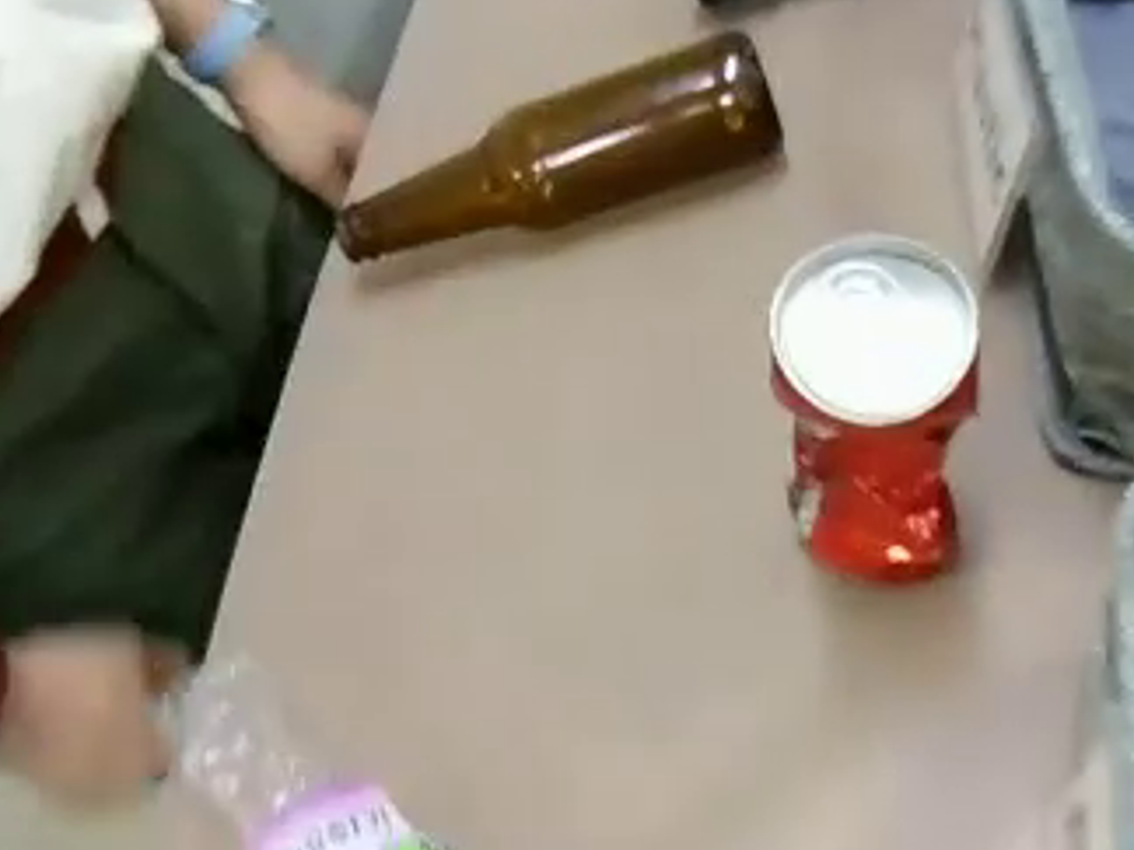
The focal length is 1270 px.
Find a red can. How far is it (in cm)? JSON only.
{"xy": [873, 323], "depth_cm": 30.8}
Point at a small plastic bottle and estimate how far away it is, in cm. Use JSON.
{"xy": [320, 827], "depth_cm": 36.0}
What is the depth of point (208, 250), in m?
0.615
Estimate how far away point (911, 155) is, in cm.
49.3
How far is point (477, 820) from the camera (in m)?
0.403
